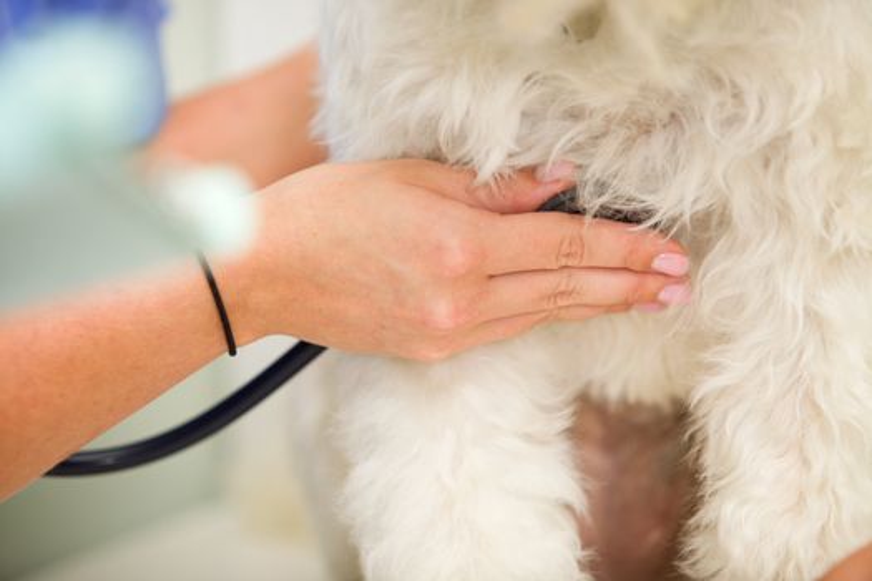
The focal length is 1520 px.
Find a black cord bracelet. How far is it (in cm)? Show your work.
Position in the image: (218, 304)
Opposite edges: (201, 253), (235, 356)
Span in pixels = √((235 - 201)² + (356 - 253)²) = 108 px
Real span ≈ 4.0 cm
Distance = focal length · real span / span in pixels = 1520 · 4.0 / 108 = 56.3 cm
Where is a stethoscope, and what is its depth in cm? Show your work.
Position in the image: (226, 409)
Opposite edges: (47, 473), (630, 219)
Span in pixels = √((630 - 47)² + (473 - 219)²) = 636 px
Real span ≈ 25.8 cm
Distance = focal length · real span / span in pixels = 1520 · 25.8 / 636 = 61.7 cm
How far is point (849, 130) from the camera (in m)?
0.506
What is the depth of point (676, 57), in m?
0.519
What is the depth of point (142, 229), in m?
0.609
